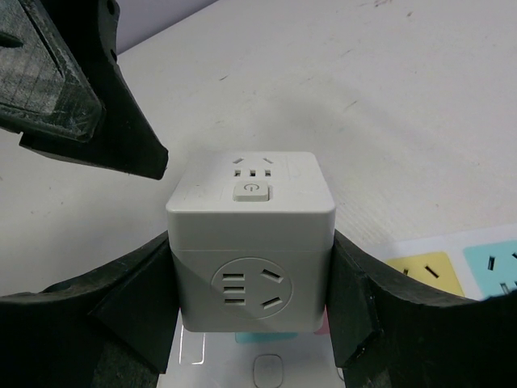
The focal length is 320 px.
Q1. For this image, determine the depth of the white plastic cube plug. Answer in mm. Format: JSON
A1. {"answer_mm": 109}

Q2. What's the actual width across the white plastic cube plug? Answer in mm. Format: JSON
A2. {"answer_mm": 57}

